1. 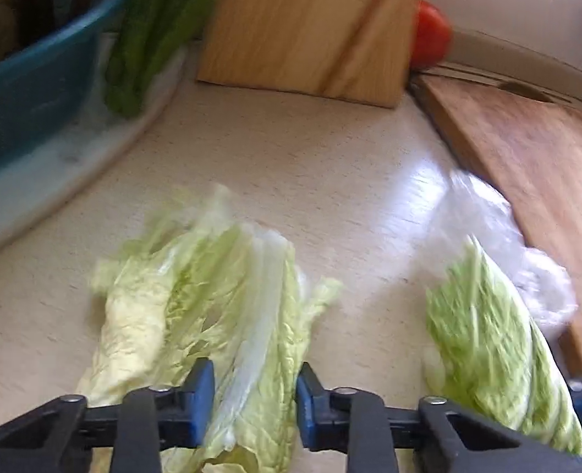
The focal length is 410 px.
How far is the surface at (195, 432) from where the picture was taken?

It's about 3.6 inches away.

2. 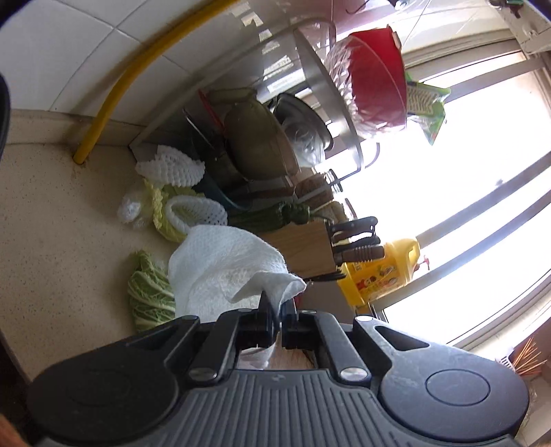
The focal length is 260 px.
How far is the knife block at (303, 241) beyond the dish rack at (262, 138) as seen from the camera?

It's 3.7 inches farther away.

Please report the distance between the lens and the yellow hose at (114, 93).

It's 8.3 inches away.

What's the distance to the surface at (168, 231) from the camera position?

Roughly 13.5 inches from the viewpoint.

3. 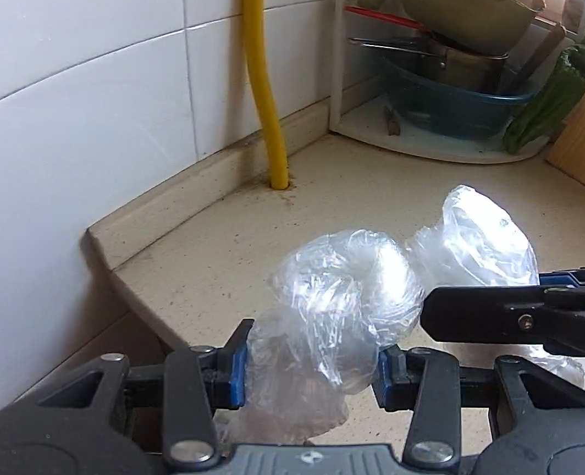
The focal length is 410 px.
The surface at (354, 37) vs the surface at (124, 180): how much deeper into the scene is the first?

Estimated 4.3 inches.

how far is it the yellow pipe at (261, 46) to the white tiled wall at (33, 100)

Best guess: 7.9 inches.

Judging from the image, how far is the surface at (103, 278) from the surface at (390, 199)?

Somewhere around 11.3 inches.

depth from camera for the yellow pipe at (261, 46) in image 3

About 13.2 inches from the camera.

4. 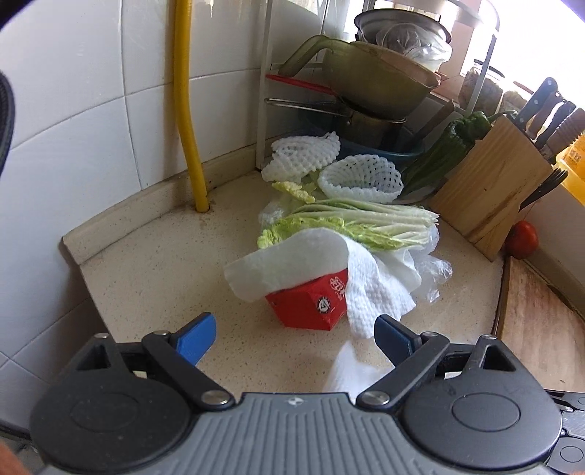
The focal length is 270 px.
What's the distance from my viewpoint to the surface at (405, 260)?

About 8.9 inches from the camera.

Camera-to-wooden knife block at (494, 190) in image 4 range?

I'd estimate 13.0 inches.

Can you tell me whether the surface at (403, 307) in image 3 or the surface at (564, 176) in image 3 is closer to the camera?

That's the surface at (403, 307) in image 3.

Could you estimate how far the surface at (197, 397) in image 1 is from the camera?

4.0 inches from the camera.

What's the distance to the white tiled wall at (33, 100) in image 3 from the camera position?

The white tiled wall at (33, 100) in image 3 sits about 8.7 inches away.

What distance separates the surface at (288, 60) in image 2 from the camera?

About 13.5 inches from the camera.

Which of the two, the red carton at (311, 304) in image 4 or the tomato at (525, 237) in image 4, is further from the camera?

The tomato is deeper.

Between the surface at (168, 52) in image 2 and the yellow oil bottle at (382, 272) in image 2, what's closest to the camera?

The surface at (168, 52) in image 2 is nearer.

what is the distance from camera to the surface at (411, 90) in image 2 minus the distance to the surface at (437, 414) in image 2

By about 10.1 inches.

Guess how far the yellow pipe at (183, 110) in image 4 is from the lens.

The camera is 10.0 inches from the yellow pipe at (183, 110) in image 4.

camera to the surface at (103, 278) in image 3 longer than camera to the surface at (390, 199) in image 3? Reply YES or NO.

NO

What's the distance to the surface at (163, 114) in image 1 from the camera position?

10.4 inches, roughly.

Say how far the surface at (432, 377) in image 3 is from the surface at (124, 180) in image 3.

About 11.7 inches, straight-line.

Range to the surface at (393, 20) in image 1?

I'd estimate 9.9 inches.

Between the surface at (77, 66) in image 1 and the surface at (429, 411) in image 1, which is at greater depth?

The surface at (77, 66) in image 1 is further.

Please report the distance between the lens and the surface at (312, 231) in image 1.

Depth: 9.1 inches.

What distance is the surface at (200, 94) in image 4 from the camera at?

10.9 inches from the camera.

